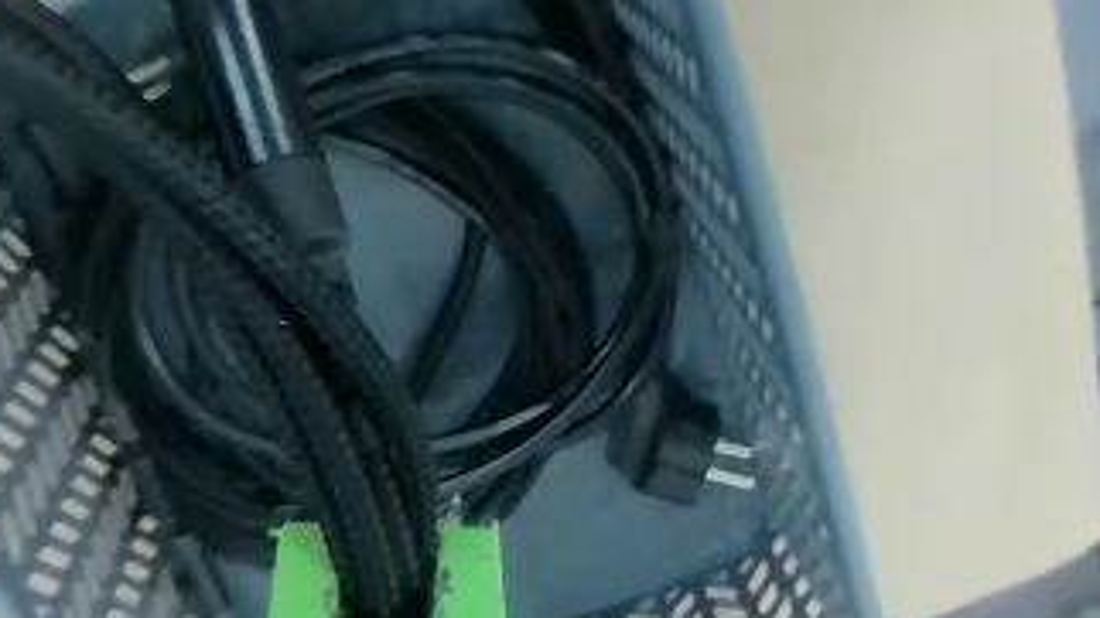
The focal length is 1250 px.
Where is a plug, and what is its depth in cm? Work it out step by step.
Position in the image: (671, 452)
Edges: (644, 492), (719, 417)
Span in pixels = sqrt((719 - 644)^2 + (492 - 417)^2) = 106 px
Physical span: about 3.5 cm
Distance = focal length * physical span / span in pixels = 1250 * 3.5 / 106 = 41.3 cm
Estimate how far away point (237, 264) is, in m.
0.12
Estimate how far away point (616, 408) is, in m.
0.39
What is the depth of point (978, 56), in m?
0.41
